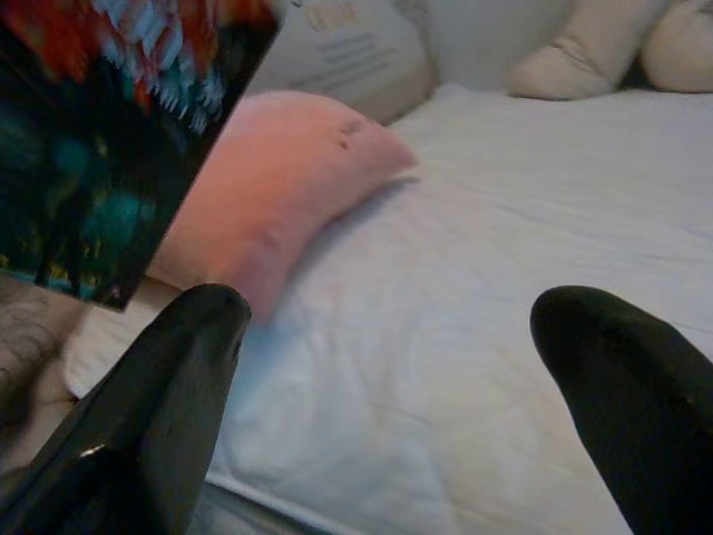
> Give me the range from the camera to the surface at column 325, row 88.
814 millimetres
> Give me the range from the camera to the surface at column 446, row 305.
404 millimetres
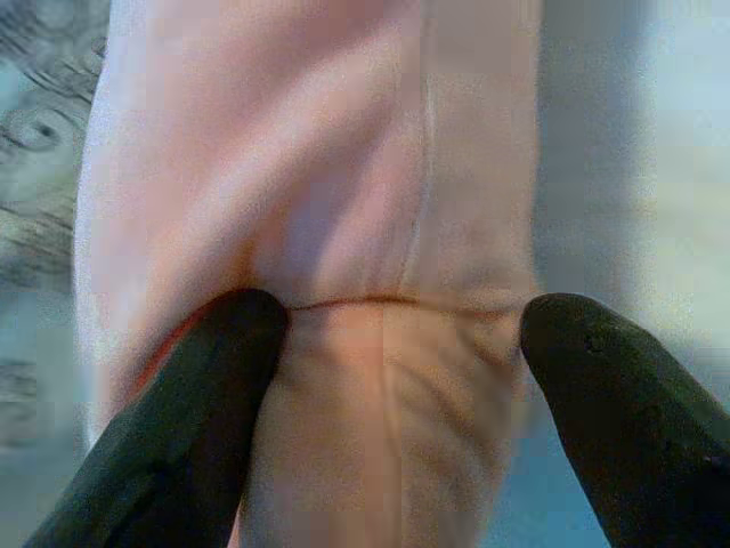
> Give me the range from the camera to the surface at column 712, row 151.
146 millimetres
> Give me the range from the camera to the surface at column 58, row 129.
238 millimetres
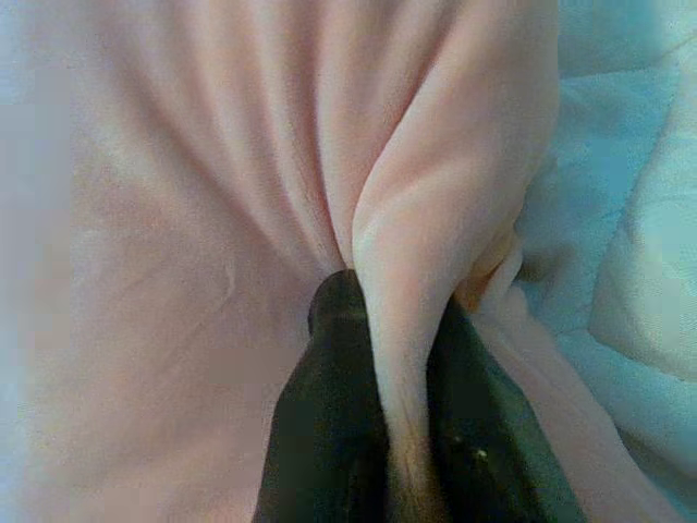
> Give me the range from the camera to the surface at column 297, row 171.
87 millimetres
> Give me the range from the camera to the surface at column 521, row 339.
102 millimetres
